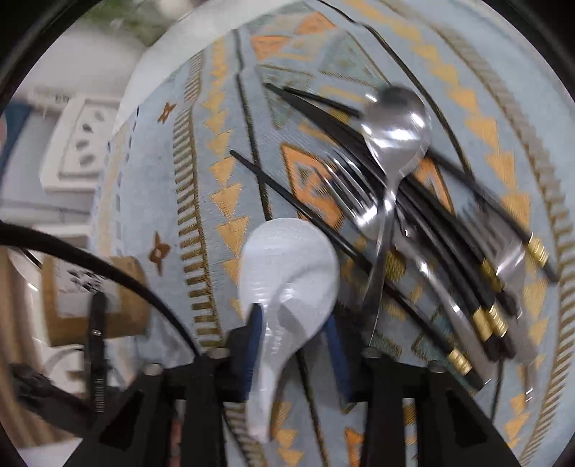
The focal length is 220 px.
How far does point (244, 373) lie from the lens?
73 millimetres

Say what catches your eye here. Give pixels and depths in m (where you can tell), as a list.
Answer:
- white ceramic spoon [287,266]: 0.122 m
- black cable [107,266]
- metal spoon [395,121]: 0.104 m

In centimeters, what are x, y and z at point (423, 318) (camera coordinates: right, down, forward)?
(7.8, 3.6, 10.7)

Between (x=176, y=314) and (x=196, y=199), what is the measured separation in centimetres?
10.9

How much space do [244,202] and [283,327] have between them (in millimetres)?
93

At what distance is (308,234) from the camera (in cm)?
12.1

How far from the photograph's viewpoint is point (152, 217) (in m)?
0.208

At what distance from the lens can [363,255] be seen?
12.5 centimetres

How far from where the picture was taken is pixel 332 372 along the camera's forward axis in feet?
0.422

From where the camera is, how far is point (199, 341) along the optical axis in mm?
174

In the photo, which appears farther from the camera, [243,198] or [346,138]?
[243,198]

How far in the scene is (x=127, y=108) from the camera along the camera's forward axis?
1.058 feet

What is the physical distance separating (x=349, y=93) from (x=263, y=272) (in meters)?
0.141

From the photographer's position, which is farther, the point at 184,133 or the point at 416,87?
the point at 184,133

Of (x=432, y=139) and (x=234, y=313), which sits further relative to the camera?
(x=234, y=313)

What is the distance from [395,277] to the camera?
0.117 m

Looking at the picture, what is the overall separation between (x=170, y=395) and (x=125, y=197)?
0.293 metres

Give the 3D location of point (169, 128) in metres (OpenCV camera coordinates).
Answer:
(-0.147, -0.157, 0.213)
